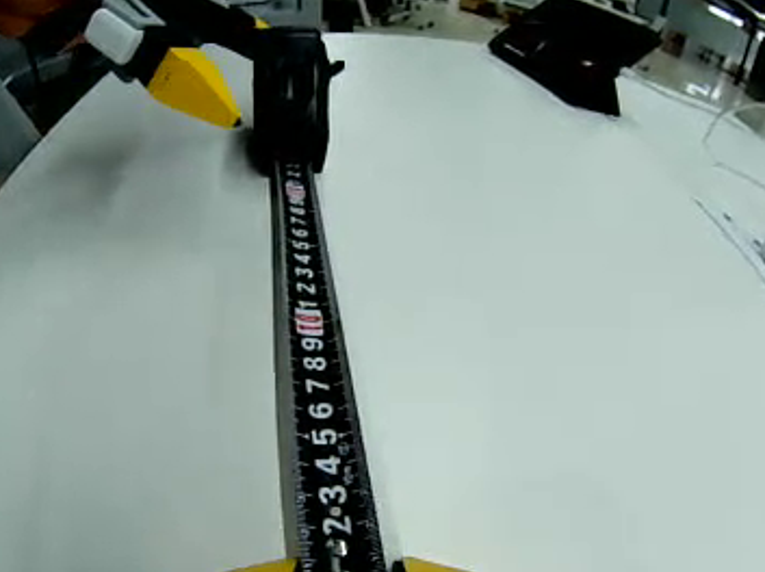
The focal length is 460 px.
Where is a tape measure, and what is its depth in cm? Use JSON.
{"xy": [341, 557], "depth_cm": 11.3}
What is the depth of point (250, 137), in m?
0.310
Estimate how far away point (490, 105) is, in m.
0.382
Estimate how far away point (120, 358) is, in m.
0.174
